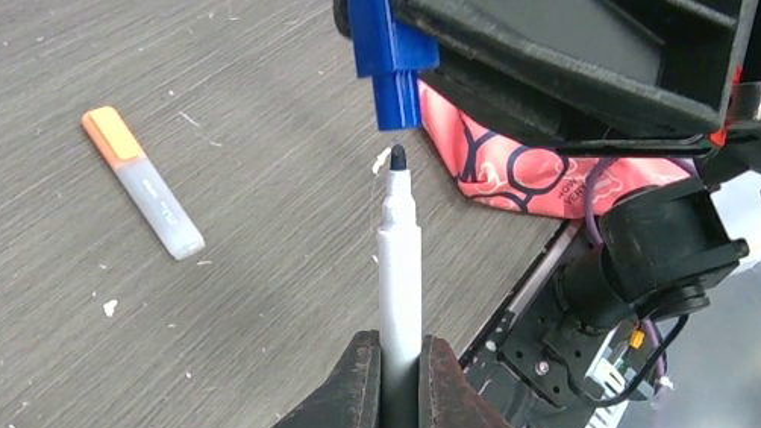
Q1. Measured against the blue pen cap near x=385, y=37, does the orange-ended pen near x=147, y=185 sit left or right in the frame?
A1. left

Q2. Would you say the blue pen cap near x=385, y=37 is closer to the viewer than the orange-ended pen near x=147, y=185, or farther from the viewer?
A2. closer

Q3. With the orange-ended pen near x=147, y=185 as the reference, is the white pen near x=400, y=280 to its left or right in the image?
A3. right

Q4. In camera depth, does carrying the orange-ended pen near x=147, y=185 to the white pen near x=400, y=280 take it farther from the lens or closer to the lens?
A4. closer

